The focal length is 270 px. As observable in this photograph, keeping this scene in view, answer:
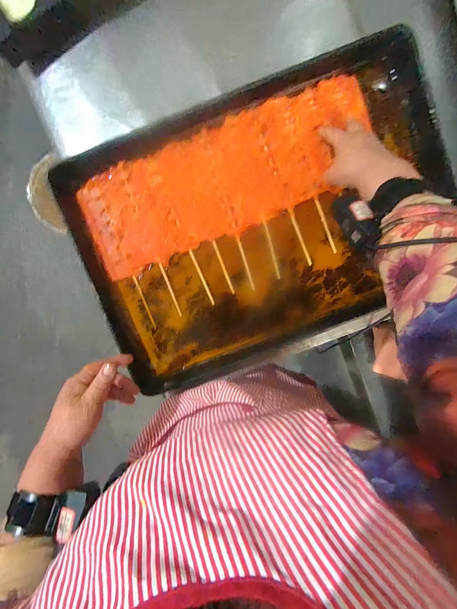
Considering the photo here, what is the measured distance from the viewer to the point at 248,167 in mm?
448

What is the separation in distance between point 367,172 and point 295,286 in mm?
206

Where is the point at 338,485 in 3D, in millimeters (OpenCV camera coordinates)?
(74, 122, 181)

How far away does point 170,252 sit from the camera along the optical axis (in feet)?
1.540

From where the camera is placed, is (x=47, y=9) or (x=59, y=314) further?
(x=59, y=314)

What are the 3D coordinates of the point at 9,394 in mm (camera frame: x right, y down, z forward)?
(-1369, 560, 1650)

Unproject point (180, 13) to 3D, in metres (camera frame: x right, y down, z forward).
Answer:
(-0.078, -0.475, 0.439)

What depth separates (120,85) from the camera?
446 mm

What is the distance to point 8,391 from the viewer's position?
1.615 m

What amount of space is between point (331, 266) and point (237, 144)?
262mm

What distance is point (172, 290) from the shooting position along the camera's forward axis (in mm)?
478

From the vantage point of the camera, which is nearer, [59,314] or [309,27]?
[309,27]

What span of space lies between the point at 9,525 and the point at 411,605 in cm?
35.6

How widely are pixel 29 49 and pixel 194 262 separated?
1.365 ft

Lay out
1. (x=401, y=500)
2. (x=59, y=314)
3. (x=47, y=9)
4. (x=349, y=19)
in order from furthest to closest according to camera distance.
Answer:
(x=59, y=314) > (x=349, y=19) > (x=47, y=9) > (x=401, y=500)

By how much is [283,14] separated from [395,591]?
2.301 ft

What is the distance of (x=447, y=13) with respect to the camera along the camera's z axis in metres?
0.461

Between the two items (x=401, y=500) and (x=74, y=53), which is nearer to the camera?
(x=401, y=500)

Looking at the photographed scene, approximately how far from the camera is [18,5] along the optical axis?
16.08 inches

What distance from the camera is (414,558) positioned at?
0.137 meters

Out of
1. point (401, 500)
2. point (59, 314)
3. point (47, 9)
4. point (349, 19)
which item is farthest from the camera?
point (59, 314)

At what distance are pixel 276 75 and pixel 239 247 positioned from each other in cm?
27.4

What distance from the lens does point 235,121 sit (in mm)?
441
